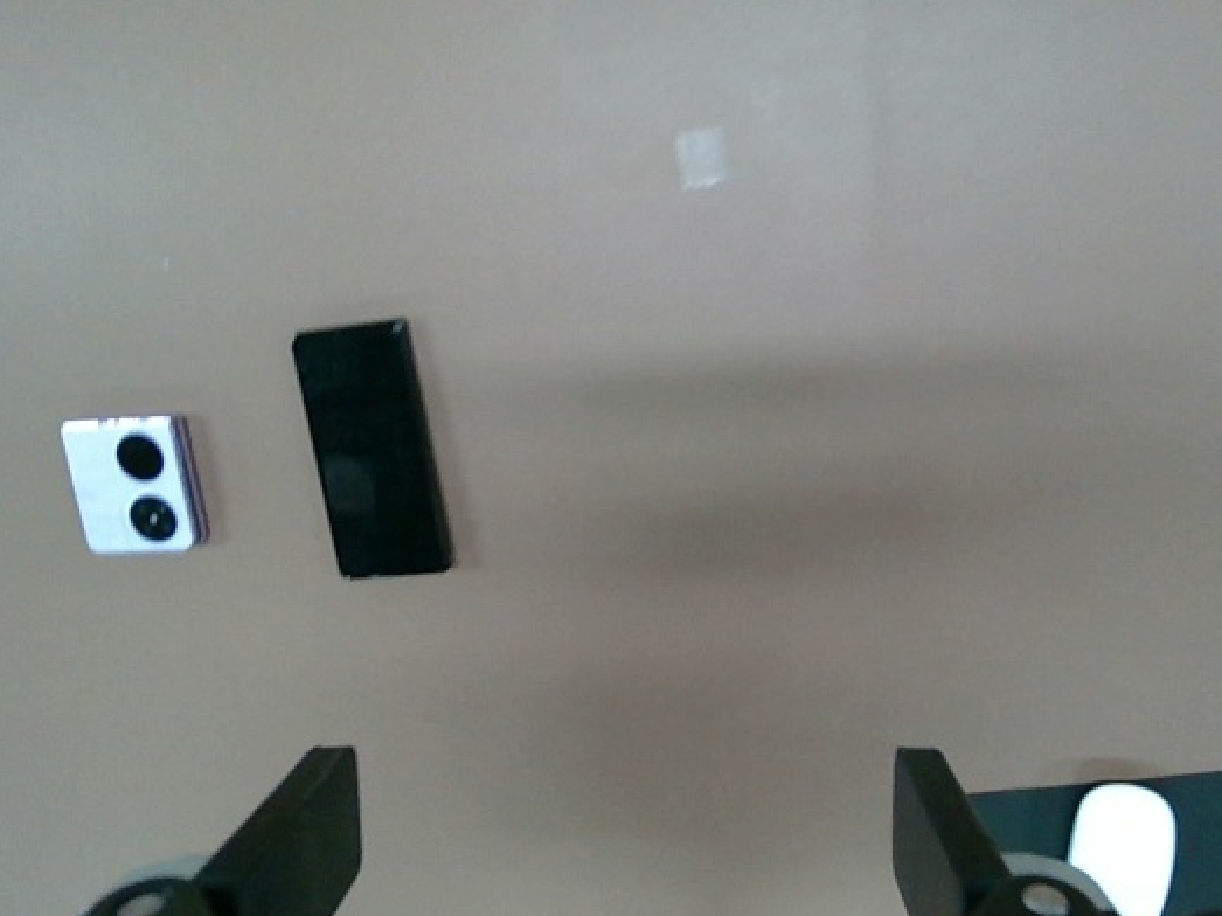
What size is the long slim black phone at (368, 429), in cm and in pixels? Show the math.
Physical size: about 15.6 cm
Edge pixels: (348, 326), (398, 575)
Size in pixels = sqrt((398 - 348)^2 + (575 - 326)^2) = 254 px
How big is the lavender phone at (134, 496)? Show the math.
Physical size: about 8.6 cm
Edge pixels: (121, 419), (144, 552)
Size in pixels = sqrt((144 - 121)^2 + (552 - 419)^2) = 135 px
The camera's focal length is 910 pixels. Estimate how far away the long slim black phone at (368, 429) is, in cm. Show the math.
Distance from the camera = focal length * physical size / size in pixels = 910 * 15.6 / 254 = 55.9 cm
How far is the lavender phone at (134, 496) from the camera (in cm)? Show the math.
Distance from the camera = focal length * physical size / size in pixels = 910 * 8.6 / 135 = 58.0 cm
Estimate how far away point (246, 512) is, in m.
0.573
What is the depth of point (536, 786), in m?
0.595
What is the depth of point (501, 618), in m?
0.569
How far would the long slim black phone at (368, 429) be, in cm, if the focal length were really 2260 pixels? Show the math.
Distance from the camera = focal length * physical size / size in pixels = 2260 * 15.6 / 254 = 138.8 cm
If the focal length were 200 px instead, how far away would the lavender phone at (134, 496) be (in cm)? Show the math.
Distance from the camera = focal length * physical size / size in pixels = 200 * 8.6 / 135 = 12.7 cm
